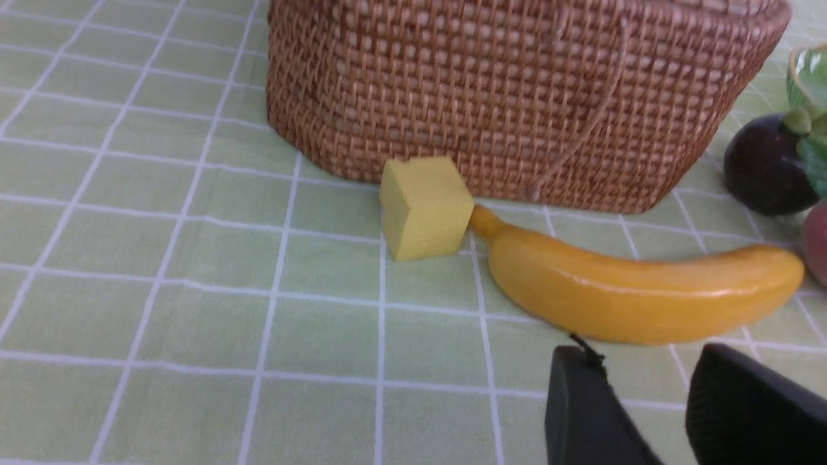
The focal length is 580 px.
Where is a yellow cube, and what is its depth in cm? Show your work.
Location: (426, 207)
Edge pixels: (422, 158), (434, 256)
Span in the image = √((434 − 422)² + (256 − 158)²) = 99 px
True span ≈ 4.8 cm
Depth = focal length × true span / span in the image = 580 × 4.8 / 99 = 28.1 cm
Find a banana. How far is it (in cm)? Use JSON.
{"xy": [639, 294], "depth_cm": 25.2}
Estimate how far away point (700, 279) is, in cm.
26.4
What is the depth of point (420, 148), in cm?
30.0
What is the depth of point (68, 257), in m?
0.240
